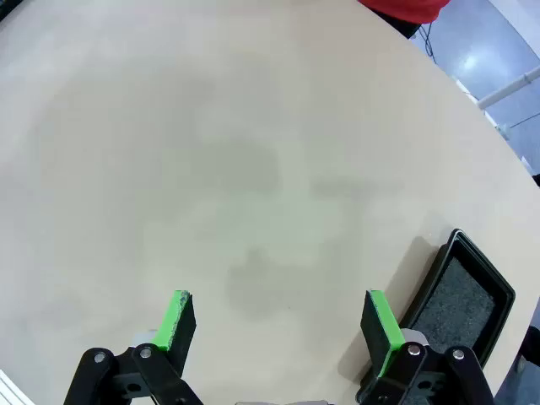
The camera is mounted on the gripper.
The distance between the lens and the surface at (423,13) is 40 centimetres.
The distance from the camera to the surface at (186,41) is 27 centimetres.
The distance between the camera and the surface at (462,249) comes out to 26 centimetres.
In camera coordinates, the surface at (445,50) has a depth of 158 centimetres.
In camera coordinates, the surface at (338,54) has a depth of 30 centimetres.
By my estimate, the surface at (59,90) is 24 centimetres from the camera.
